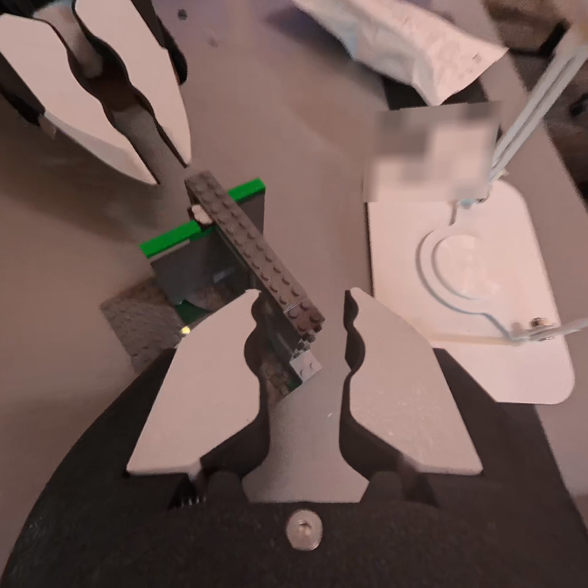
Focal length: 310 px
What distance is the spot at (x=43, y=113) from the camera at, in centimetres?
about 16.5 centimetres
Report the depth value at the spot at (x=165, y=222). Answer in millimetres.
about 259 millimetres
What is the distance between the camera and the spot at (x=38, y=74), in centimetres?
about 16.2 centimetres
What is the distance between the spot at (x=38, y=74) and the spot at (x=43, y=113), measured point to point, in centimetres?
about 1.7 centimetres
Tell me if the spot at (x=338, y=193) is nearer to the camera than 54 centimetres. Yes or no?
yes
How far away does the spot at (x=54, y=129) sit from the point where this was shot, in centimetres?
about 26.3 centimetres
